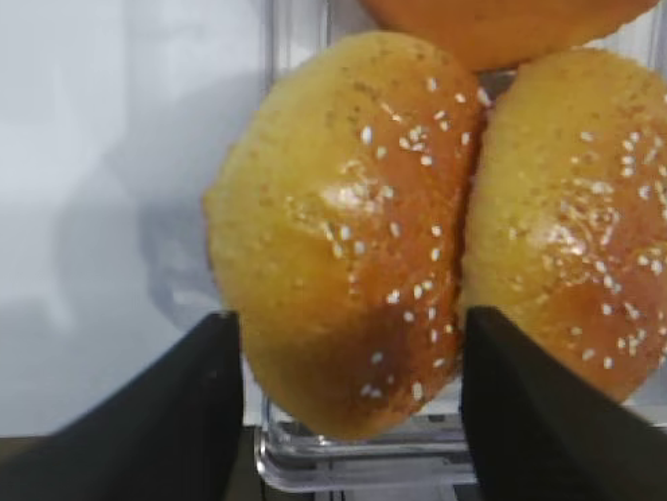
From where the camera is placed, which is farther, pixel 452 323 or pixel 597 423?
pixel 452 323

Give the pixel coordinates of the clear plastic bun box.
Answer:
(359, 463)

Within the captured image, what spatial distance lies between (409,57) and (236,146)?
0.042 meters

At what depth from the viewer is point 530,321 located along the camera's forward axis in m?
0.136

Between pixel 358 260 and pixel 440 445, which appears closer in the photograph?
pixel 358 260

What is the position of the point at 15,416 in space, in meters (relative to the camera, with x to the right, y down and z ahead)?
(-0.096, 0.050, 0.205)

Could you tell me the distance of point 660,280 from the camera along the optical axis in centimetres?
14.6

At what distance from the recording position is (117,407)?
85mm

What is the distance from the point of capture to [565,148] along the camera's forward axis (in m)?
0.135

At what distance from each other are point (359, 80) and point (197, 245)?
0.282 feet

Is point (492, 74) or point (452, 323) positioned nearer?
point (452, 323)

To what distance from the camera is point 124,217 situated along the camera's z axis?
192 mm

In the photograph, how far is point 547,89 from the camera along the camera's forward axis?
0.471 feet

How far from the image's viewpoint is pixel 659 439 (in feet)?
0.246

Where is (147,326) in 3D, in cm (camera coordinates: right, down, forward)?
(-5.6, 2.3, 20.1)

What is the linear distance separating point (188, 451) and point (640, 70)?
0.430ft

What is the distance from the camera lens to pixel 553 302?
13.4cm

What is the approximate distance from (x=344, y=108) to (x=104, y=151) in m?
0.090
